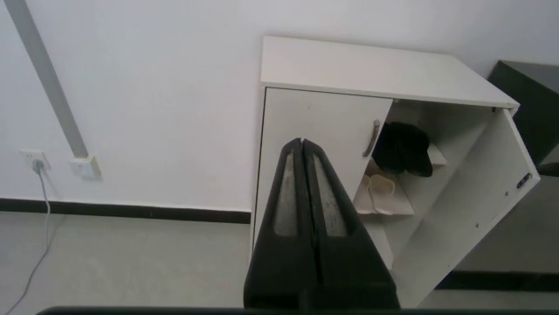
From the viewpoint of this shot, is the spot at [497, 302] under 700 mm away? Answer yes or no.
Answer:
no
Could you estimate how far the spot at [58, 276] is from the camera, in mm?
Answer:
The spot at [58, 276] sits about 965 mm away.
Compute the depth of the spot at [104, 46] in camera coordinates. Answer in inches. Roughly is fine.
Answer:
The camera is 29 in from the spot at [104, 46].
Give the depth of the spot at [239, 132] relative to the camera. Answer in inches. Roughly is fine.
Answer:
Estimated at 36 in.
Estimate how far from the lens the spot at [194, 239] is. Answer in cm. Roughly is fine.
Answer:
Close to 111 cm.
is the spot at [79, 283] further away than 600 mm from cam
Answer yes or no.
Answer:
yes
